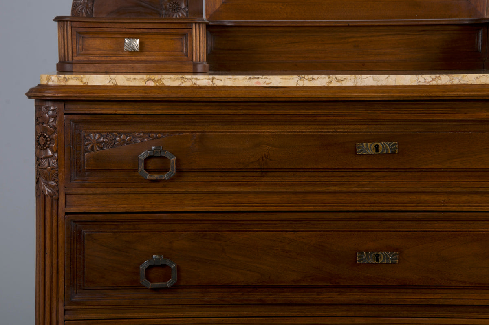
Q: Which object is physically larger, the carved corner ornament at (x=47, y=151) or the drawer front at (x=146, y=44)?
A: drawer front
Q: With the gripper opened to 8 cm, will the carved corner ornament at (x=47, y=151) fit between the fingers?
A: yes
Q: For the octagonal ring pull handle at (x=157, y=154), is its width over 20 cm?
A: no
